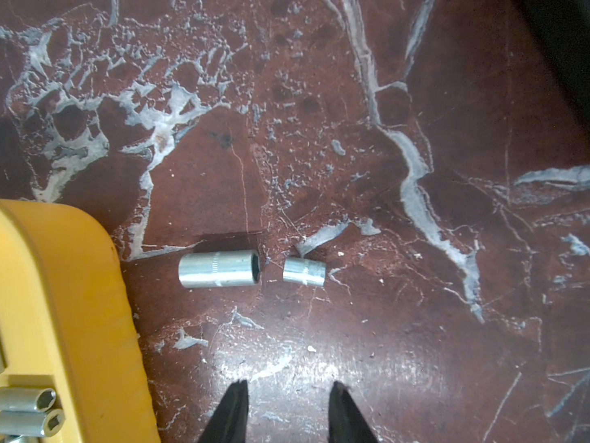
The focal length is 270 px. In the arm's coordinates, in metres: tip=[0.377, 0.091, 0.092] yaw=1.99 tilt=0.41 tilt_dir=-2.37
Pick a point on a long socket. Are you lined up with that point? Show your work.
Long socket: pixel (219, 269)
Going straight down, the gripper lands at: (305, 315)
Error right in the image ≈ -0.051 m
Error up in the image ≈ 0.029 m
Image right, in the arm's axes = (cos(yaw), sin(yaw)) = (cos(1.99), sin(1.99)) = (-0.407, 0.913)
Image up, in the arm's axes = (-sin(yaw), cos(yaw)) = (-0.913, -0.407)
Move = error right * image right + error up * image up = -0.051 * (-0.407, 0.913) + 0.029 * (-0.913, -0.407) = (-0.006, -0.058) m
Goal = tip + move = (0.377, 0.091) + (-0.006, -0.058) = (0.371, 0.033) m
Distance to move = sqrt((-0.006)^2 + (-0.058)^2) = 0.058 m
Lined up (within 0.02 m)? 0.058 >= 0.02, so no
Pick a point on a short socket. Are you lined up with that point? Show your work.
Short socket: pixel (304, 272)
Going straight down, the gripper lands at: (305, 315)
Error right in the image ≈ -0.001 m
Error up in the image ≈ 0.028 m
Image right, in the arm's axes = (cos(yaw), sin(yaw)) = (cos(1.99), sin(1.99)) = (-0.407, 0.913)
Image up, in the arm's axes = (-sin(yaw), cos(yaw)) = (-0.913, -0.407)
Move = error right * image right + error up * image up = -0.001 * (-0.407, 0.913) + 0.028 * (-0.913, -0.407) = (-0.025, -0.012) m
Goal = tip + move = (0.377, 0.091) + (-0.025, -0.012) = (0.352, 0.079) m
Distance to move = sqrt((-0.025)^2 + (-0.012)^2) = 0.028 m
Lined up (within 0.02 m)? 0.028 >= 0.02, so no
